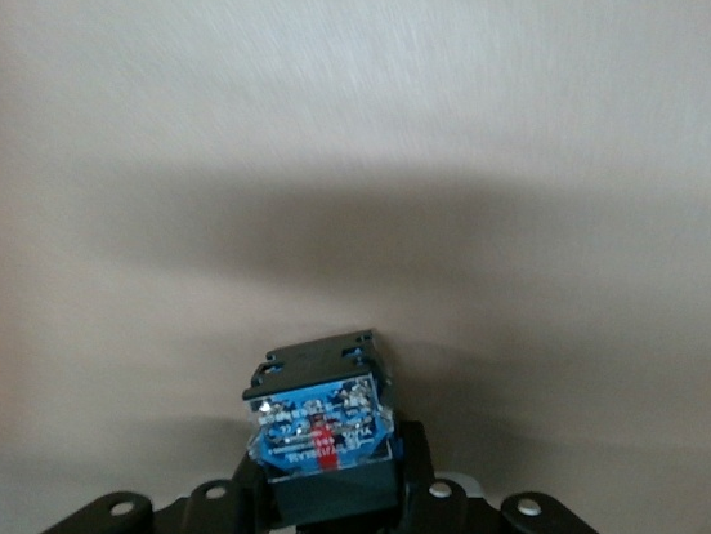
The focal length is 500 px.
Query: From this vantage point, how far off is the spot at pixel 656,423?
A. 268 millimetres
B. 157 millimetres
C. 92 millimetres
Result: B.
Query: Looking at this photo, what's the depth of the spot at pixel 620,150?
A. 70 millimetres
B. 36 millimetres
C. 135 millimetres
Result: C.
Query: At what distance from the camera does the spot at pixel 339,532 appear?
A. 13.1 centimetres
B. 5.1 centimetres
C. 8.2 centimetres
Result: A.
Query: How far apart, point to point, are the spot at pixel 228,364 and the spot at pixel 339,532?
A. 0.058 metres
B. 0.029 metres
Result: A.
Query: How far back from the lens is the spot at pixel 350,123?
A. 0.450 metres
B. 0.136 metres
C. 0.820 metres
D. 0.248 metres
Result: B.
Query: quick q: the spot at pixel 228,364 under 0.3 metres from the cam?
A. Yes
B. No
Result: A.
